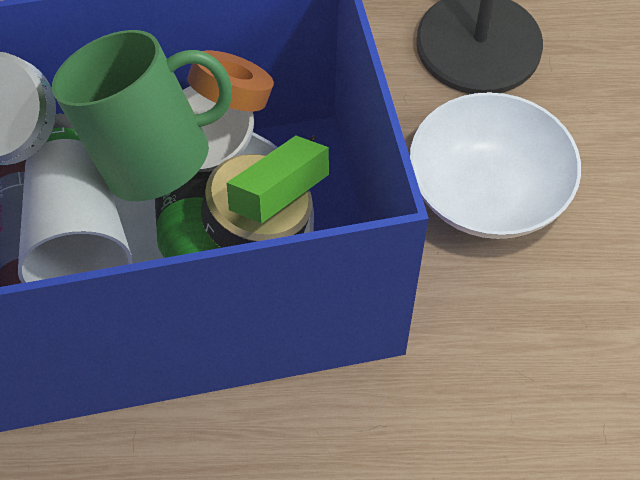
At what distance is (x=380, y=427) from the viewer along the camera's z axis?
1052 millimetres

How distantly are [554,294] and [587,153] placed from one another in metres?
0.157

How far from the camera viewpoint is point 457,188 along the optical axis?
116.9 centimetres

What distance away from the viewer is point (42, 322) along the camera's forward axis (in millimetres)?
906

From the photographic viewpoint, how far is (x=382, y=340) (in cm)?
105.2

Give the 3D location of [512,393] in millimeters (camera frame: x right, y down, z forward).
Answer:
(161, 128, 1070)

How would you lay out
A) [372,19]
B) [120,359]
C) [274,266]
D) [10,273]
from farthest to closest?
[372,19], [10,273], [120,359], [274,266]

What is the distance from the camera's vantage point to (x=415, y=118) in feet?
3.981

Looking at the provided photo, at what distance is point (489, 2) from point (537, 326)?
312 millimetres

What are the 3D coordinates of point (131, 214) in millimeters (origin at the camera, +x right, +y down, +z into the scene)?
(-167, -23, 1133)

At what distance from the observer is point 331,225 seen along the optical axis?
114.8 centimetres

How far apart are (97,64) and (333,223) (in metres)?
0.279

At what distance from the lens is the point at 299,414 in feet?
3.468

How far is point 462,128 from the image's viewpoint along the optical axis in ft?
3.888

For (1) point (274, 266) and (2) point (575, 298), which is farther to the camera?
(2) point (575, 298)

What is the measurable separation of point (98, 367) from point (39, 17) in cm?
28.0

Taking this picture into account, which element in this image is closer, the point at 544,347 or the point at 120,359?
the point at 120,359

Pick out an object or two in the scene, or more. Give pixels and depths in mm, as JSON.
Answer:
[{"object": "bowl", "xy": [495, 165], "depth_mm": 1183}, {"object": "block", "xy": [278, 179], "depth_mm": 961}]
